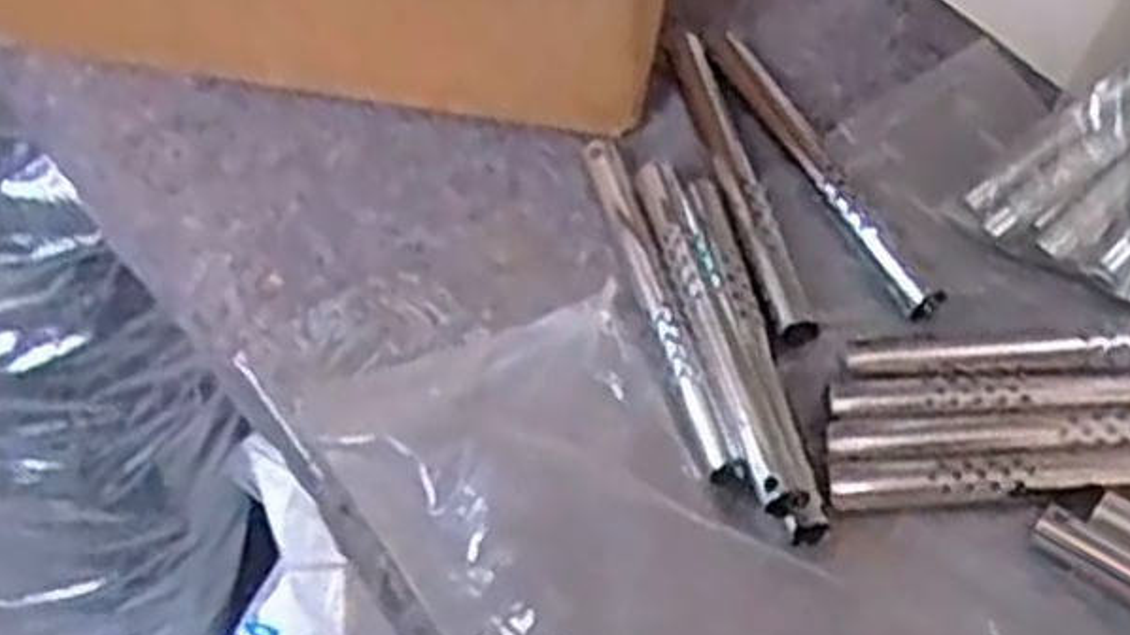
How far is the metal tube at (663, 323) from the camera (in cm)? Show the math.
Endpoints: (590, 139), (726, 477)
Physical size: about 9.5 cm
Size in pixels = sqrt((726 - 590)^2 + (477 - 139)^2) = 364 px
Focal length: about 1440 px
Distance from the camera = focal length * physical size / size in pixels = 1440 * 9.5 / 364 = 37.6 cm
